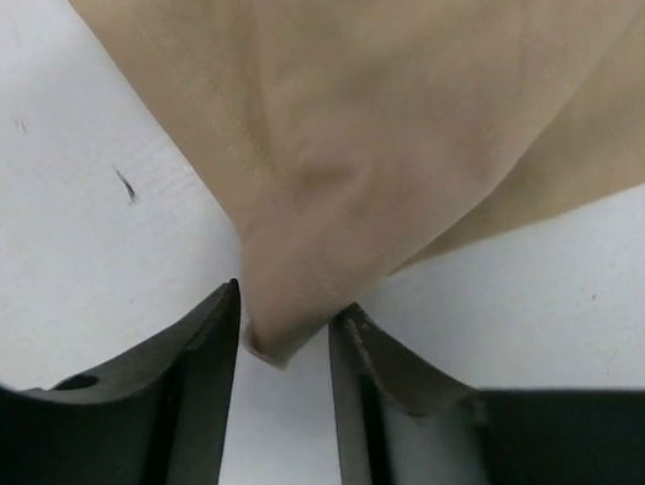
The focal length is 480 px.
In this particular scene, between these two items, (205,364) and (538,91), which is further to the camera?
(538,91)

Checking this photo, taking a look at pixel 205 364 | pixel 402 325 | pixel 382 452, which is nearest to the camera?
pixel 382 452

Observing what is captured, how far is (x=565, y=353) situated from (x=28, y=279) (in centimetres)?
19.4

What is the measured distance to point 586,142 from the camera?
157 millimetres

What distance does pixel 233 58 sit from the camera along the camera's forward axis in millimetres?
150

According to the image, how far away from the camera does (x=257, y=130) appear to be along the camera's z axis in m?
0.15

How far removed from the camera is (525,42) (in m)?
0.15

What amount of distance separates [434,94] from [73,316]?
0.480 feet

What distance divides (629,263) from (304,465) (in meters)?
0.14

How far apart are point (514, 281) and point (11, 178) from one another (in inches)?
6.97

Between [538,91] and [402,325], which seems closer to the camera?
[538,91]

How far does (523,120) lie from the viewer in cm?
14.7

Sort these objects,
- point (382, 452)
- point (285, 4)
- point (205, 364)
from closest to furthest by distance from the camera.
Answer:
point (382, 452) < point (205, 364) < point (285, 4)

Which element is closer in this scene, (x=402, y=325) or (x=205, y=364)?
(x=205, y=364)

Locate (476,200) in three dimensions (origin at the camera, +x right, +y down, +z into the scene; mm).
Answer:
(46, -13, 148)

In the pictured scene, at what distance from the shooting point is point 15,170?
16.0 centimetres

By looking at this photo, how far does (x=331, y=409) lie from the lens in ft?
0.59

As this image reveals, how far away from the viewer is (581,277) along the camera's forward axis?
168mm

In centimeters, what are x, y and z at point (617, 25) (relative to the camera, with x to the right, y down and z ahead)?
(9.0, -6.6, 14.9)

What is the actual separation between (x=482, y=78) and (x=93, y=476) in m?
0.14

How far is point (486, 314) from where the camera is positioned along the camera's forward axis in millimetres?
171

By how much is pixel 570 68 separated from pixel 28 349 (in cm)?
21.0

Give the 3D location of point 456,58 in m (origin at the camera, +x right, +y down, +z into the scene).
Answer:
(0.041, -0.056, 0.147)
